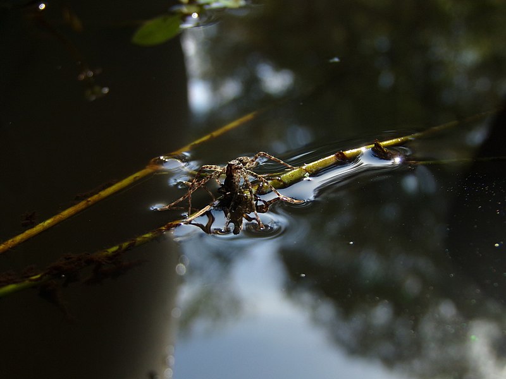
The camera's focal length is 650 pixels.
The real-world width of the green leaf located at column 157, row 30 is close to 9 mm.
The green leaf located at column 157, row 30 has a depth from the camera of 221 mm.
